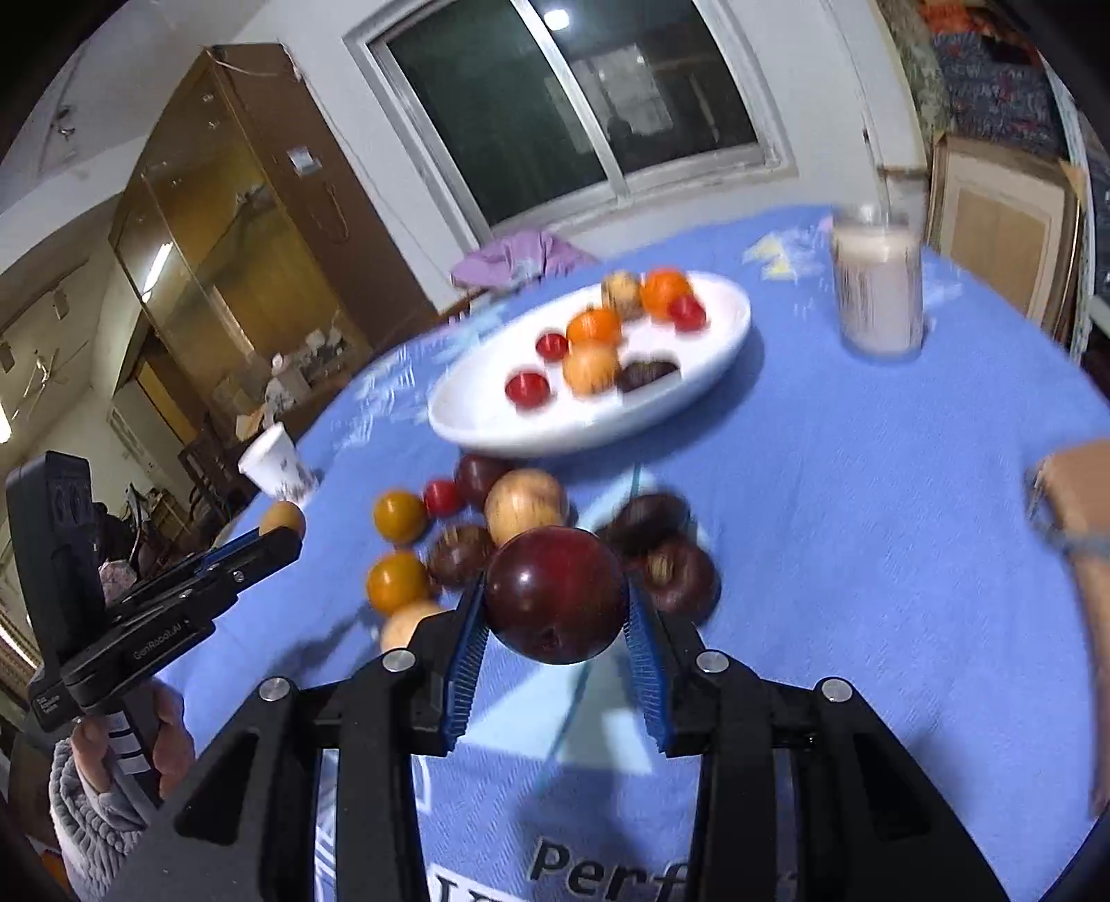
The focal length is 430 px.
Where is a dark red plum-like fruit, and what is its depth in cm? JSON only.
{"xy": [553, 593], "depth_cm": 10.0}
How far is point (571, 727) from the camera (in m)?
0.147
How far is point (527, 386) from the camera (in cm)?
29.5
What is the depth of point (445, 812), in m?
0.133
